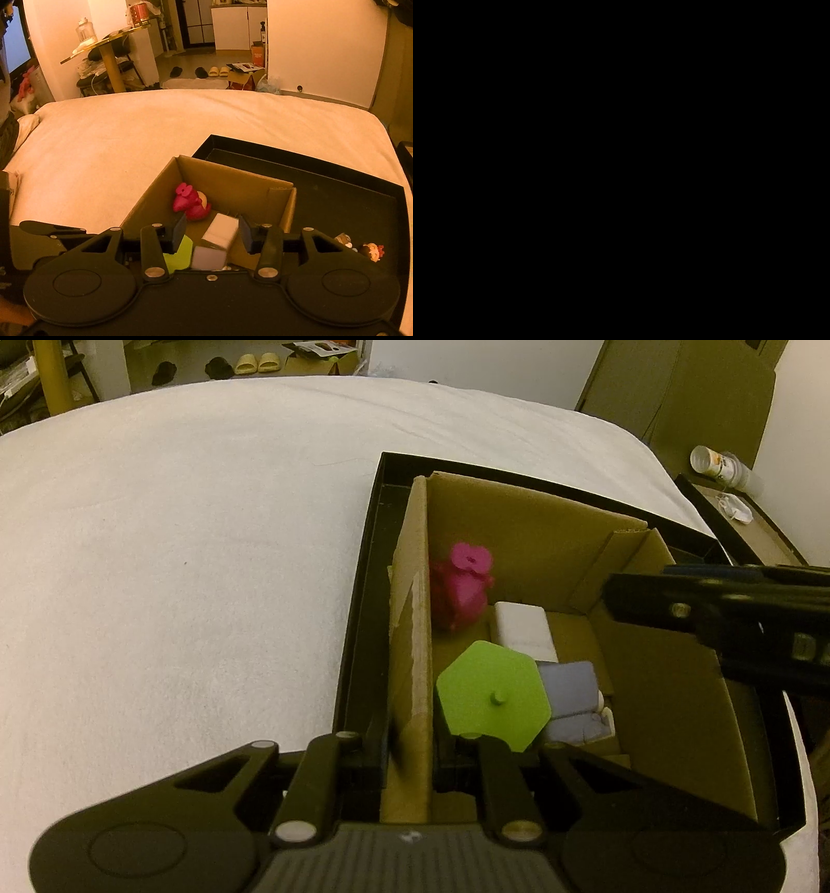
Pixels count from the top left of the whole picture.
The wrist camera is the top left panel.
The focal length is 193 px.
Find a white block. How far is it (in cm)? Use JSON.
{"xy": [220, 231], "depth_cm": 23.9}
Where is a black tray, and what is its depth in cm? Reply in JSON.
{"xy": [336, 193], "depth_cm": 28.3}
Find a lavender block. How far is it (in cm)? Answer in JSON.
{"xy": [208, 257], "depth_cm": 19.5}
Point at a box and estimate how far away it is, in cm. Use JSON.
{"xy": [232, 181], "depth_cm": 22.9}
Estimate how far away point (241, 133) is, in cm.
41.9
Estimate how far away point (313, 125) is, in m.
0.41
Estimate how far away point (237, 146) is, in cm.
37.0
